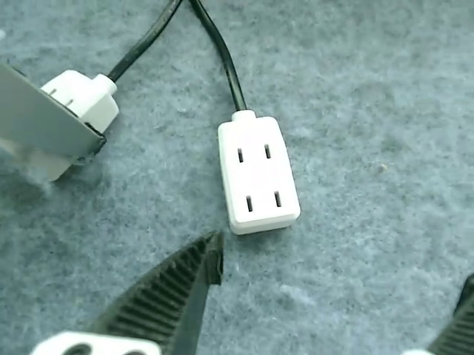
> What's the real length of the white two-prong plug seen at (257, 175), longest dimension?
5.7 cm
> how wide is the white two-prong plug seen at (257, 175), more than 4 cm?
nope
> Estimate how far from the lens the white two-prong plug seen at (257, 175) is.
14.2 cm
